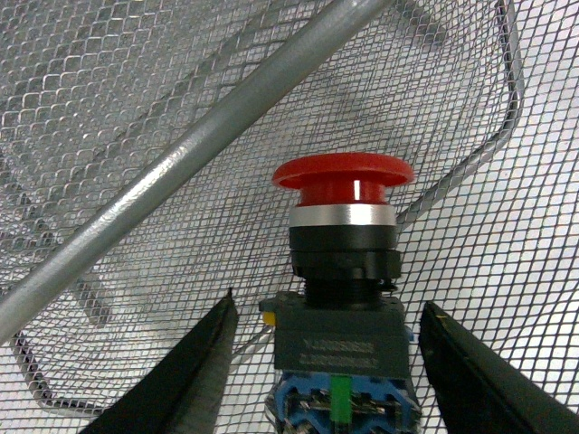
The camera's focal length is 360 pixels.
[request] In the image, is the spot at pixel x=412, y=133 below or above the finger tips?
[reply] Above.
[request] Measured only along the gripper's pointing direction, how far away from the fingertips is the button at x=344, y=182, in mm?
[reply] About 9 mm.
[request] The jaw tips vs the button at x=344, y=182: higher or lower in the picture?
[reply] Lower.
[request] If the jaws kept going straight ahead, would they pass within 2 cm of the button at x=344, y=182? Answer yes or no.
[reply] No.
